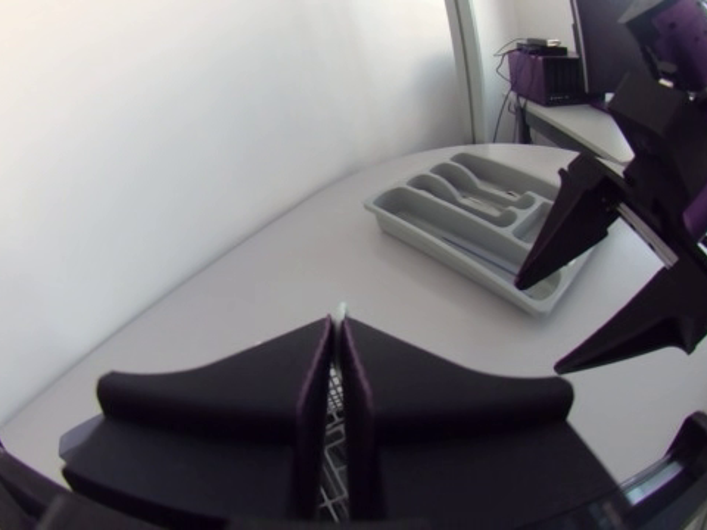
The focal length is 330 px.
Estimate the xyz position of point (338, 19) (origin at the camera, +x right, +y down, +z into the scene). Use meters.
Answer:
(-0.030, -0.597, 0.657)

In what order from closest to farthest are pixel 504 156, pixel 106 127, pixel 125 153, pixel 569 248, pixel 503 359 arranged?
pixel 569 248 < pixel 503 359 < pixel 106 127 < pixel 125 153 < pixel 504 156

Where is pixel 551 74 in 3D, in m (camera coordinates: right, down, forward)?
(0.735, -0.670, 0.910)

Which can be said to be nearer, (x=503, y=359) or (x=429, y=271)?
(x=503, y=359)

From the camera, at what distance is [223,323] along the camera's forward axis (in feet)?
1.616

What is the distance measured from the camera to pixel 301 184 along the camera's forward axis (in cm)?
75.6

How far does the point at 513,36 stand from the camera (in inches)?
56.33

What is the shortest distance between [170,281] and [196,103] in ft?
1.152

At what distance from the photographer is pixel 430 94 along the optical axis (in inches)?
39.55

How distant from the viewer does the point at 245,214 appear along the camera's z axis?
674mm

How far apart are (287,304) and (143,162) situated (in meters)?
0.358

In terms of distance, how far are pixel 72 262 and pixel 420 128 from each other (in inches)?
40.40

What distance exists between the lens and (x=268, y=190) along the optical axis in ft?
2.293

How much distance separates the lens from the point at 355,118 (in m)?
0.811

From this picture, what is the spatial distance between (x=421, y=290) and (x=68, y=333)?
0.641 m

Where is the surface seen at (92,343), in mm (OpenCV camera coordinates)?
(-506, 167, 494)

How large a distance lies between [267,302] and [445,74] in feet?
3.352

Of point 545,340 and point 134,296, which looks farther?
point 134,296

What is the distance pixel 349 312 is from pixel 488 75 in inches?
49.09

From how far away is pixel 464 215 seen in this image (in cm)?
49.9

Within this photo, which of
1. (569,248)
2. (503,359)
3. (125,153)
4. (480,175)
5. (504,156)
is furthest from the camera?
(504,156)

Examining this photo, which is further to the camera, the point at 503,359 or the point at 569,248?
the point at 503,359

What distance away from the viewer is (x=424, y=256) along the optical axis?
0.520m
